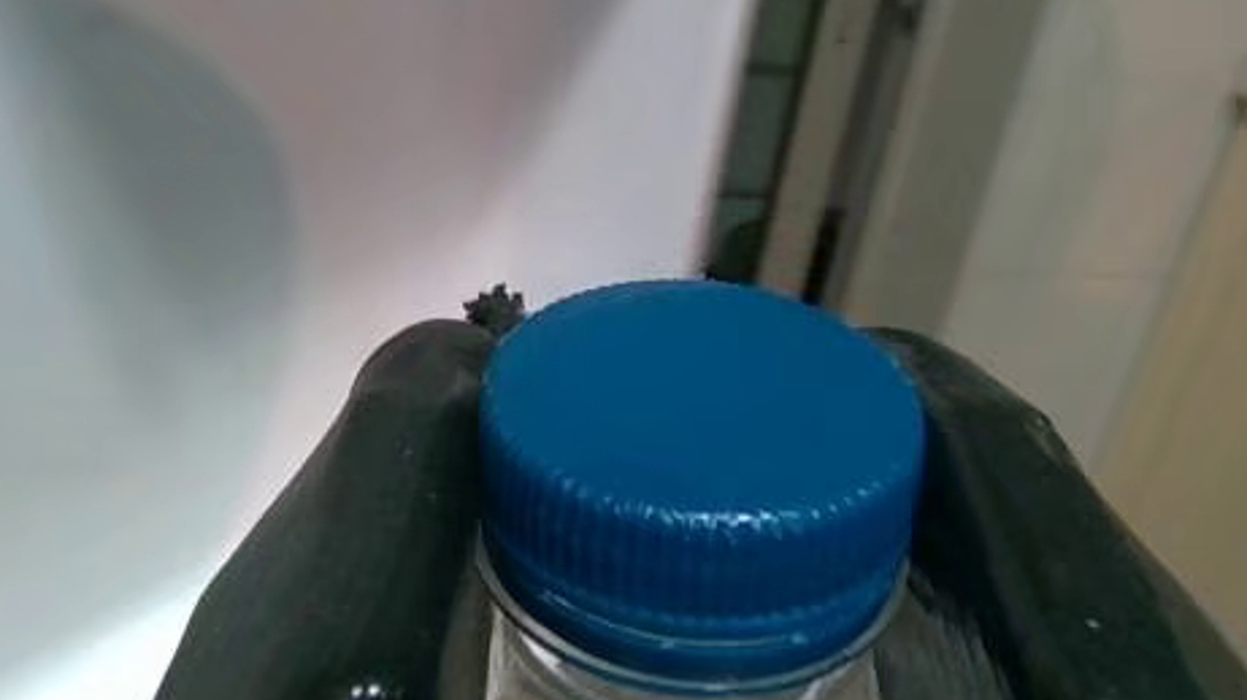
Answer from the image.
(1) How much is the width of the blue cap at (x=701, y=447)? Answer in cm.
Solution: Roughly 2.7 cm.
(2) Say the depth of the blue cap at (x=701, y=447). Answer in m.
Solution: Its depth is about 0.069 m.
